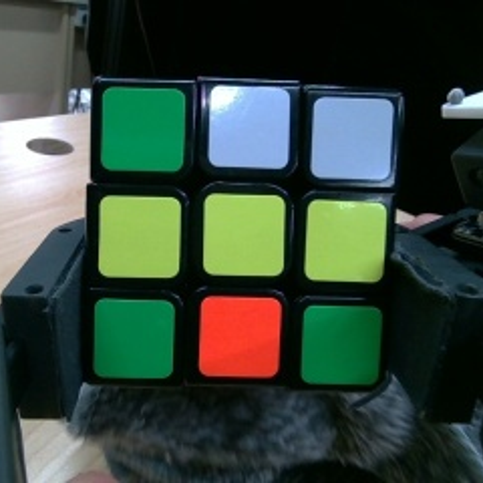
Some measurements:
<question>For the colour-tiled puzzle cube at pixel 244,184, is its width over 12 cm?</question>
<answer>no</answer>
